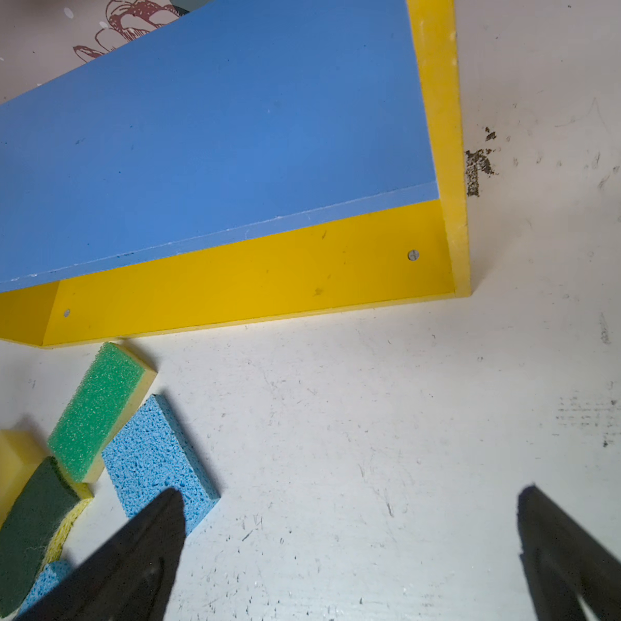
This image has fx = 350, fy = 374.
As seen from the camera, a string stretched from the gripper to the light blue sponge located at (151, 460) would run in which direction, right or left? Left
From the camera's view, which way would the light blue sponge located at (151, 460) have to be slid to move it toward the gripper, right or left? Right
